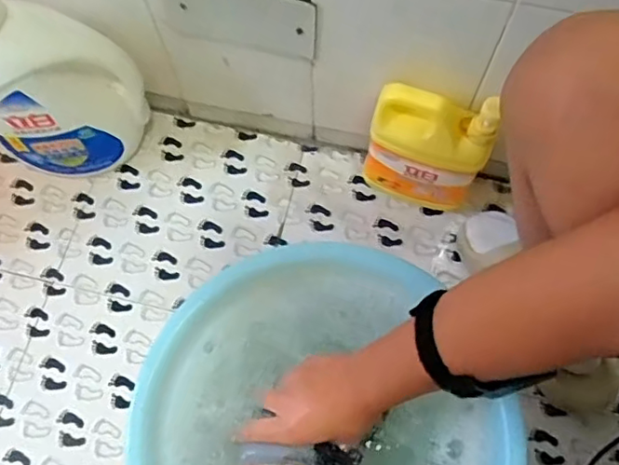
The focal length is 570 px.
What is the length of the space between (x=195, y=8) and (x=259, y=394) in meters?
0.434

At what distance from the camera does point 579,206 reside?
359mm

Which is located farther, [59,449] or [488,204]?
[488,204]

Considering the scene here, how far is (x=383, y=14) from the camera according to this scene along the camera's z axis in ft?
1.983

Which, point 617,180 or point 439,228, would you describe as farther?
point 439,228

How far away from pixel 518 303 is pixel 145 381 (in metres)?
0.363

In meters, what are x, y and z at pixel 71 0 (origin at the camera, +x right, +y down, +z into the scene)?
(-0.289, -0.281, 0.691)

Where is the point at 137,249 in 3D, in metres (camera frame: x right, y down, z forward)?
(-0.251, 0.024, 0.834)

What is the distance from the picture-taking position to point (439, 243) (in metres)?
0.836

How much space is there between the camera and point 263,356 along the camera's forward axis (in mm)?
569

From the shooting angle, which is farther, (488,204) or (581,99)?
(488,204)

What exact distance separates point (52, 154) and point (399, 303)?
0.534 meters

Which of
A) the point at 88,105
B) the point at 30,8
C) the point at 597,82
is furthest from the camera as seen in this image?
the point at 88,105

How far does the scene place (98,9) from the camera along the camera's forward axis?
69.8 centimetres

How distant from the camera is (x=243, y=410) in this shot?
556mm

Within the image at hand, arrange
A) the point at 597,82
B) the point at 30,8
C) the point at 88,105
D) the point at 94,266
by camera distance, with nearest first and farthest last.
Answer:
the point at 597,82
the point at 30,8
the point at 88,105
the point at 94,266

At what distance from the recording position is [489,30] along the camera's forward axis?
593mm

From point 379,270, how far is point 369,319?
50mm

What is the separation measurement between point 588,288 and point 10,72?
635 mm

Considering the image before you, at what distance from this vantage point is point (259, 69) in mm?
748

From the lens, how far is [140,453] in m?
0.526

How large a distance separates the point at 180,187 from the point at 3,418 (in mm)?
393

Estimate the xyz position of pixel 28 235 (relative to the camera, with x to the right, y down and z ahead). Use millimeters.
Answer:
(-414, 4, 841)
